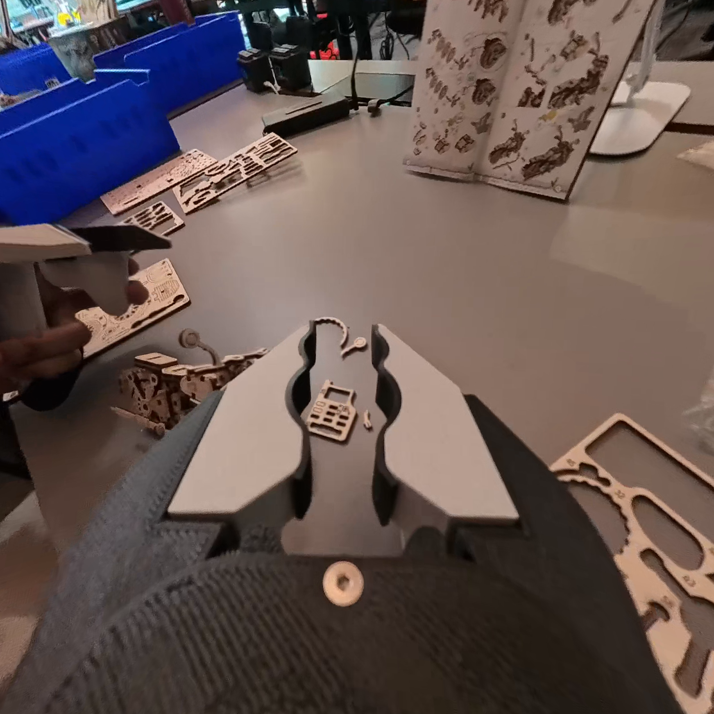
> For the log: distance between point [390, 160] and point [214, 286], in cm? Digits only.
25.5
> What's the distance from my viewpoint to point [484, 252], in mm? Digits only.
270
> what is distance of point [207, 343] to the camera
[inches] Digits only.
10.3
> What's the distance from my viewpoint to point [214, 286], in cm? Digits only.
30.7
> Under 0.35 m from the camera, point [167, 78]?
no
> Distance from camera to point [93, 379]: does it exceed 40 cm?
no
